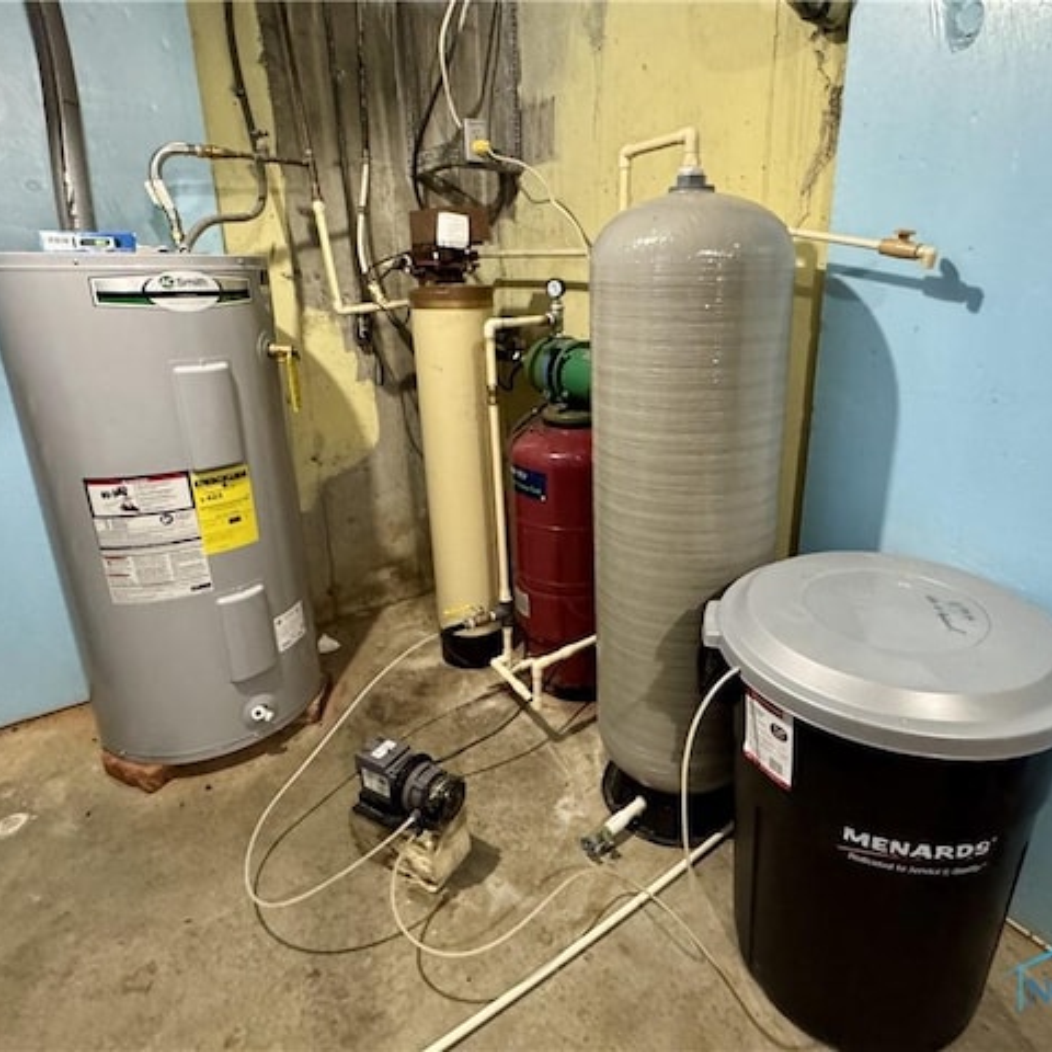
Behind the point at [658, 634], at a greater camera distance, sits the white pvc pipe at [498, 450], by 2 feet.
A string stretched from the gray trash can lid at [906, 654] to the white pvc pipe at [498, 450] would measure 4 feet.
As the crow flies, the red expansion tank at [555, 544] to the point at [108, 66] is 5 feet.
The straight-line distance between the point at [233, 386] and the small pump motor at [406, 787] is 3 feet.
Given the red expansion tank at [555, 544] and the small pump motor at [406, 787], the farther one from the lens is the red expansion tank.
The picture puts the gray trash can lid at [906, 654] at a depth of 4 feet.
